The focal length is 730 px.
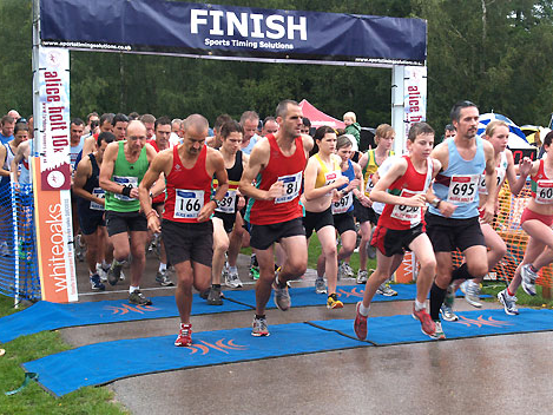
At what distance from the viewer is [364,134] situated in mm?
30959

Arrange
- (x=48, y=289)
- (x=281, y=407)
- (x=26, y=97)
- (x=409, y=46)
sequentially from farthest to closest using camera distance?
(x=26, y=97), (x=409, y=46), (x=48, y=289), (x=281, y=407)

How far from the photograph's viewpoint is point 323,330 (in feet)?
24.1

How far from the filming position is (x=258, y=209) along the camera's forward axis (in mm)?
7025

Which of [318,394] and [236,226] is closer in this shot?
[318,394]

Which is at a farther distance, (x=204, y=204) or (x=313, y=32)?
(x=313, y=32)

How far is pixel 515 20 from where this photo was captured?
4491 cm

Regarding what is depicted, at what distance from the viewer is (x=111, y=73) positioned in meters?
46.9

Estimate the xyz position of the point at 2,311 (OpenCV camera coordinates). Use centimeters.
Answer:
(-325, 124, 862)

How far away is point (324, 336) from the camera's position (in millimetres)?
7071

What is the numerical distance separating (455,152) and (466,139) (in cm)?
16

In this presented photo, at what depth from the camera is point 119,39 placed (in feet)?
29.0

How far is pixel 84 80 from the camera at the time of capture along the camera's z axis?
43623mm

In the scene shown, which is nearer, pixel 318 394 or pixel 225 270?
pixel 318 394

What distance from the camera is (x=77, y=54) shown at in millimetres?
45825

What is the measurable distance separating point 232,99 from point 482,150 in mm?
38905

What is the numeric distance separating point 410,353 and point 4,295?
222 inches

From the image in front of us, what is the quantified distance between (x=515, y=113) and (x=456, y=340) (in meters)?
36.2

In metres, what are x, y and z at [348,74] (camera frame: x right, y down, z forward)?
(4.43, -8.16, 45.02)

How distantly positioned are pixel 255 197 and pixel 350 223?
288 cm

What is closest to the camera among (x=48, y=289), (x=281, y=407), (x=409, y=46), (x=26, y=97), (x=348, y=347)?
(x=281, y=407)

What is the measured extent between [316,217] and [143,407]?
408 centimetres

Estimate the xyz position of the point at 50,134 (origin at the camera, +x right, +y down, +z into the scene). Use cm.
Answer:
(-269, -86, 863)
